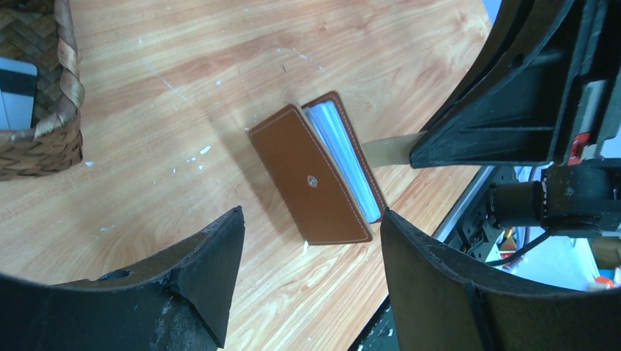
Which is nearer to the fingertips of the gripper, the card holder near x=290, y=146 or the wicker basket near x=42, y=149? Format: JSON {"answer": "card holder"}
